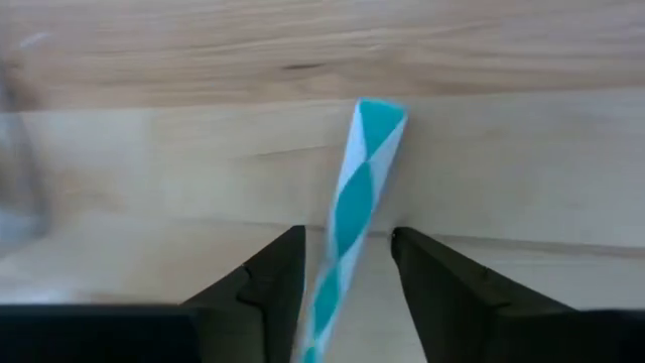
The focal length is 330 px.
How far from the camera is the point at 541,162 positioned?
0.081m

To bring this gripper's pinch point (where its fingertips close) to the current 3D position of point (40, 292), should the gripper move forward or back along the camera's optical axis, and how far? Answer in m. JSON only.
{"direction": "forward", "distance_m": 0.020}

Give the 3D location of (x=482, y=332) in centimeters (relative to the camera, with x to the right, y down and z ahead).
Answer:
(2.9, 2.7, 6.0)

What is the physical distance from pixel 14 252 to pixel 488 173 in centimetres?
17.1

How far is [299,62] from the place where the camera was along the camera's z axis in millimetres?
85

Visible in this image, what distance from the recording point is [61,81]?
0.103m

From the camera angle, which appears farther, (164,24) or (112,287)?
(112,287)

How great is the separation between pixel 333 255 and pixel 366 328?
0.098 ft

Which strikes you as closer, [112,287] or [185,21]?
[185,21]

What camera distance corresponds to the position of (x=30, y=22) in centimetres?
9.8

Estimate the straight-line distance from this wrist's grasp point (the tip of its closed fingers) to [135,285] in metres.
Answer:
0.080

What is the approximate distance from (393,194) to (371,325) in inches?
1.84

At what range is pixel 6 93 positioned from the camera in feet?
0.356

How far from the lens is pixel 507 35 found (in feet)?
0.242

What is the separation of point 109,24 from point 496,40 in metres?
0.104

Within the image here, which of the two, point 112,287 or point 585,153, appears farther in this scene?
point 112,287

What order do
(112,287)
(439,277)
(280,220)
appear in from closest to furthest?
(439,277)
(280,220)
(112,287)

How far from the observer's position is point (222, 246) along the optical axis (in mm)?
103

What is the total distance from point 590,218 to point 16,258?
0.195m

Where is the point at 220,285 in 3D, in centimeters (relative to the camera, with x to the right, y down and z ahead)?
(-2.1, 2.1, 6.5)

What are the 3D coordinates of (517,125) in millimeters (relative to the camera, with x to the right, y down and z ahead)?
(47, -14, 79)

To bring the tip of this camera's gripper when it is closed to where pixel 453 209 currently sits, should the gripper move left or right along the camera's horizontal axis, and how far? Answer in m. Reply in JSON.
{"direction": "right", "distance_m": 0.025}

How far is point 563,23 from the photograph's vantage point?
0.071 meters

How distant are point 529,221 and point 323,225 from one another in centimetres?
5.6

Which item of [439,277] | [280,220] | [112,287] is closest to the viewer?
[439,277]

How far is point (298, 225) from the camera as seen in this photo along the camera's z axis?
10.3cm

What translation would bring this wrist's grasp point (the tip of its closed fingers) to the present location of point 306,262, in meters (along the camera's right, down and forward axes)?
(-0.016, 0.007, -0.005)
